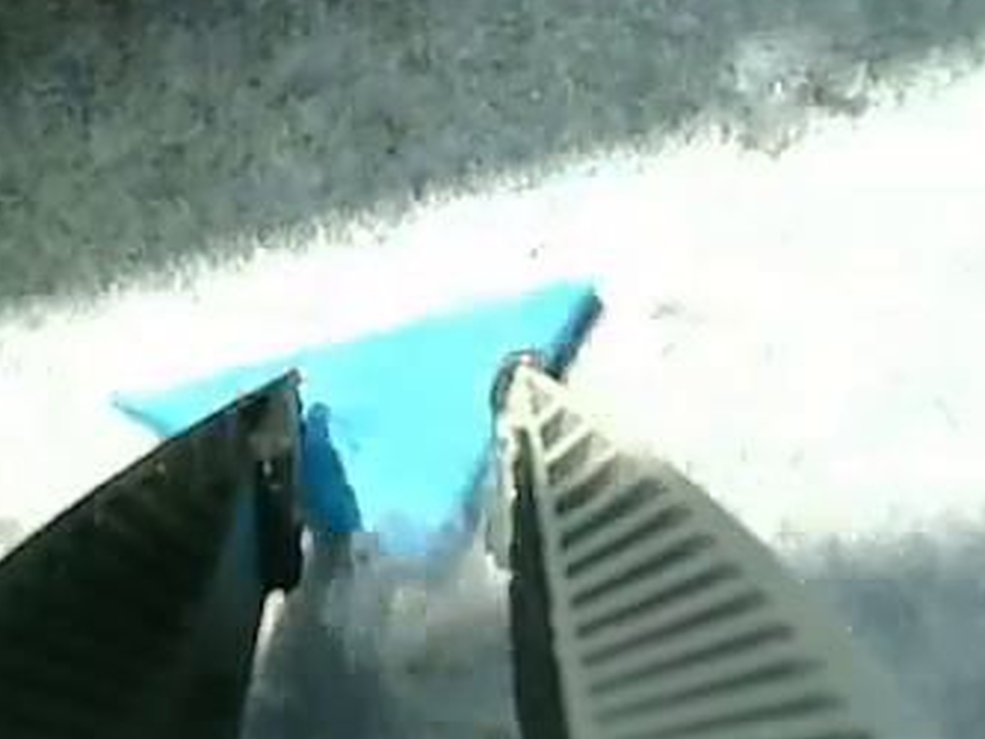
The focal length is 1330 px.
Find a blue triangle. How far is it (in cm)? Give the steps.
Location: (394, 444)
Endpoints: (353, 340), (408, 549)
Apparent size = √((408 − 353)² + (549 − 340)²) = 216 px
Actual size ≈ 2.1 cm
Depth = focal length × actual size / apparent size = 1330 × 2.1 / 216 = 12.9 cm
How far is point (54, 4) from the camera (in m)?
0.15
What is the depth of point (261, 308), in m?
0.14
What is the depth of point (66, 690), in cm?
8.8
